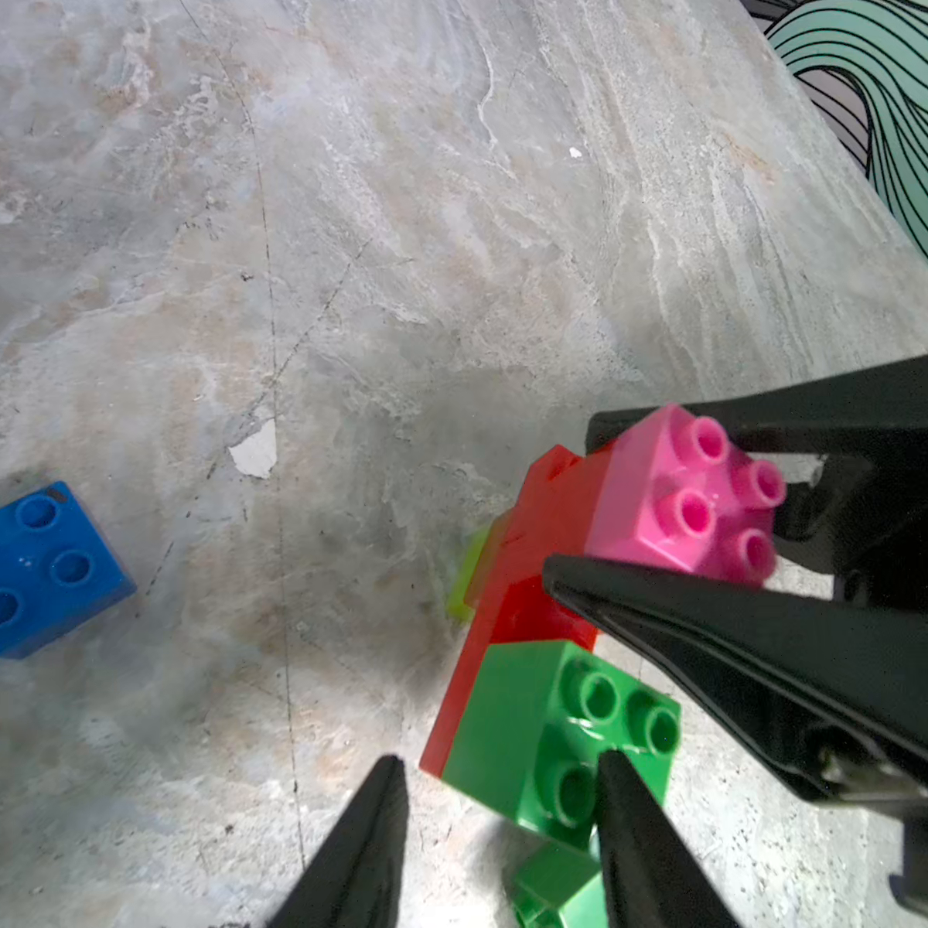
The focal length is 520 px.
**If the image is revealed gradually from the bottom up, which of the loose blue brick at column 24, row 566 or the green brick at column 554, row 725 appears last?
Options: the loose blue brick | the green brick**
the loose blue brick

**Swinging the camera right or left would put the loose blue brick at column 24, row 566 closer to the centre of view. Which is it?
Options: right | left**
left

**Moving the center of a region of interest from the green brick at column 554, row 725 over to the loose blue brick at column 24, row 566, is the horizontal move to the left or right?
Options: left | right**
left

